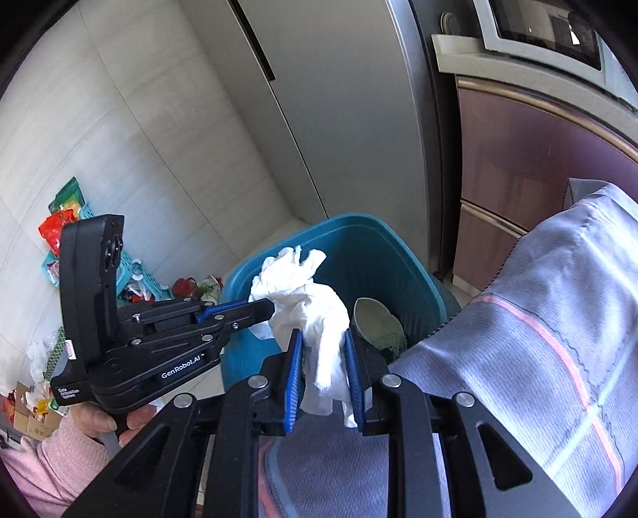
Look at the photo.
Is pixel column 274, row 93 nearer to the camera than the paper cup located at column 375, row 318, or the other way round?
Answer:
paper cup located at column 375, row 318
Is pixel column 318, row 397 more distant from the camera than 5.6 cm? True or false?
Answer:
true
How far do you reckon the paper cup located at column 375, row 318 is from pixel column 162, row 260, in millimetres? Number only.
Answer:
1237
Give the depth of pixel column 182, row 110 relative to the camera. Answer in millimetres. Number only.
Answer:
796
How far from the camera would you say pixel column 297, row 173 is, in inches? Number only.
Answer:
38.6
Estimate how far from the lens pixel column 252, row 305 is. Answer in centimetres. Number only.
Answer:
18.2
